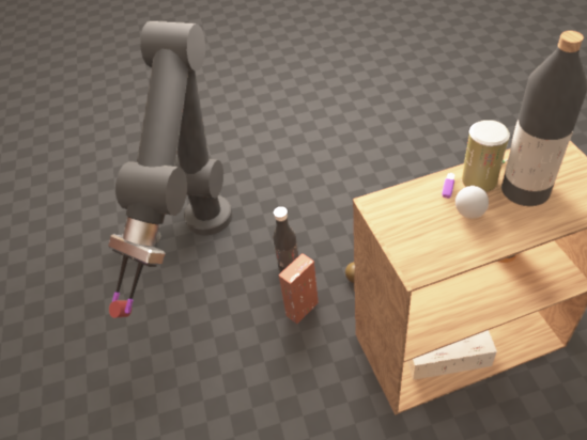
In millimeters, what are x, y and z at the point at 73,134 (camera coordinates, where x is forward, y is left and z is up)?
(2090, 785, 307)

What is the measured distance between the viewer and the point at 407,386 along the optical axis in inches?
52.18

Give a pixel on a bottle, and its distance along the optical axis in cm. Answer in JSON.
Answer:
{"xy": [545, 124], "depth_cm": 89.0}

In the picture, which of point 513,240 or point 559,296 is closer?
point 513,240

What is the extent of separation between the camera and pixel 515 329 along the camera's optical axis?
139.6cm

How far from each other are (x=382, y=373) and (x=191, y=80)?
83.1 cm

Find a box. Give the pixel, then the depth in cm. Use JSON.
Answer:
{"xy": [298, 288], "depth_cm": 138.8}

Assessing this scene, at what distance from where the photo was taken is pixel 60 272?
166.3 cm

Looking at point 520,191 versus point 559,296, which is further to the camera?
point 559,296

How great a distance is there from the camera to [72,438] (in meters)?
1.328

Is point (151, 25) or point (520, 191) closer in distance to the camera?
point (520, 191)

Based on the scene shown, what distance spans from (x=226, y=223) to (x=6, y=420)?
744 millimetres

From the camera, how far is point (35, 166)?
1989 millimetres

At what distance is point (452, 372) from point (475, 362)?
0.058 meters

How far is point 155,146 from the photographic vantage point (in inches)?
50.05

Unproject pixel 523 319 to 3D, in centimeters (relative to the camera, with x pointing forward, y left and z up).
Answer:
(141.2, -57.3, -24.9)

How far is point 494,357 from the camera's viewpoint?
51.35 inches

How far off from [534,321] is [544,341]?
0.056 m

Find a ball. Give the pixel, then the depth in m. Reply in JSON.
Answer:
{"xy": [472, 202], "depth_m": 0.977}

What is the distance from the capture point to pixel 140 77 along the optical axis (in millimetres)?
2295
